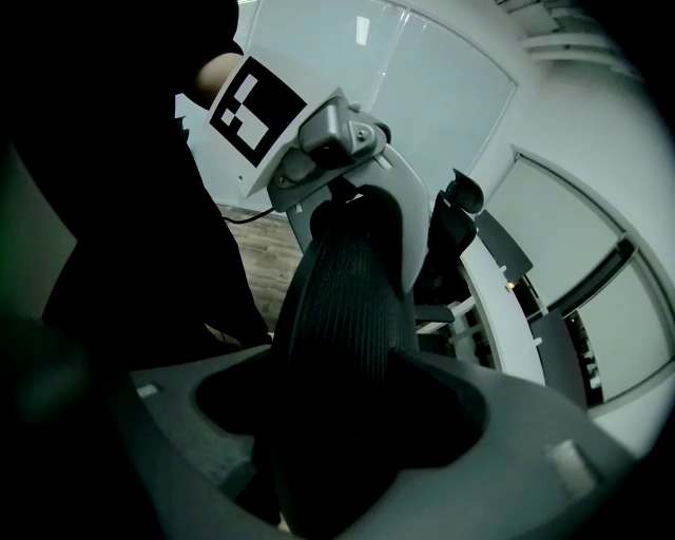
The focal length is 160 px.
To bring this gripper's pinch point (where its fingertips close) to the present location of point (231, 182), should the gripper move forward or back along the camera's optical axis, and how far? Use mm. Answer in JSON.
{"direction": "forward", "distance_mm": 1313}

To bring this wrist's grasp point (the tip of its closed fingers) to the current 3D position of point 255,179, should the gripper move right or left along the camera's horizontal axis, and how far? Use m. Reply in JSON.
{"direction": "left", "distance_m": 0.047}

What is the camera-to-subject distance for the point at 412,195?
0.289ft

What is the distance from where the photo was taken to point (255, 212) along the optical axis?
67.93 inches

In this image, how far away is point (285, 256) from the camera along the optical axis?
1459 millimetres

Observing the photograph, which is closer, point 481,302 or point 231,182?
point 481,302

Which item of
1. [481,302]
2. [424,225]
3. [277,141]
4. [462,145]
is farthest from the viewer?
[462,145]

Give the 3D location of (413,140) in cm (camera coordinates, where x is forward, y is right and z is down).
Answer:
(113.4, 69.1, -115.4)

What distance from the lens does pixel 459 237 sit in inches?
30.71

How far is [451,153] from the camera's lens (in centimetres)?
114.9

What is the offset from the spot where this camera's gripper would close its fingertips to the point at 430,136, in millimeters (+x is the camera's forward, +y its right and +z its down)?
(972, 854, -1250)

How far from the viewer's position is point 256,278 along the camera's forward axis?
1.25 metres

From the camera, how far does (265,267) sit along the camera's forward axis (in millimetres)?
1332

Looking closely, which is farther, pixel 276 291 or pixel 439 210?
pixel 276 291

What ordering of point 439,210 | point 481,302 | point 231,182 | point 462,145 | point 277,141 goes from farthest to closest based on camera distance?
point 231,182
point 462,145
point 439,210
point 481,302
point 277,141

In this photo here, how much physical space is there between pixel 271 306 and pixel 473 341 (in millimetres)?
2068

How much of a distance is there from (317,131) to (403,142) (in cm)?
164.9

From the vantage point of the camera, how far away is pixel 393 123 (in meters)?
1.05

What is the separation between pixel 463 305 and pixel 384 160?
110.8 cm

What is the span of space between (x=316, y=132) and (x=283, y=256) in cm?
148.1

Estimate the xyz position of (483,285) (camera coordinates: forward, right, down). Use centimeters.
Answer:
(77.5, 89.9, 10.9)

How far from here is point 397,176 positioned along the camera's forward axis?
3.42 inches

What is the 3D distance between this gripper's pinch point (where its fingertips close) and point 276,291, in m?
1.23

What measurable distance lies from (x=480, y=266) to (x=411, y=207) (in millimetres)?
1275

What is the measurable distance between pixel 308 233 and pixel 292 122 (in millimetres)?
82

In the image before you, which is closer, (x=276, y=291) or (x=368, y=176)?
(x=368, y=176)

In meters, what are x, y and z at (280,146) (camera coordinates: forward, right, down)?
(0.072, -0.032, -0.067)
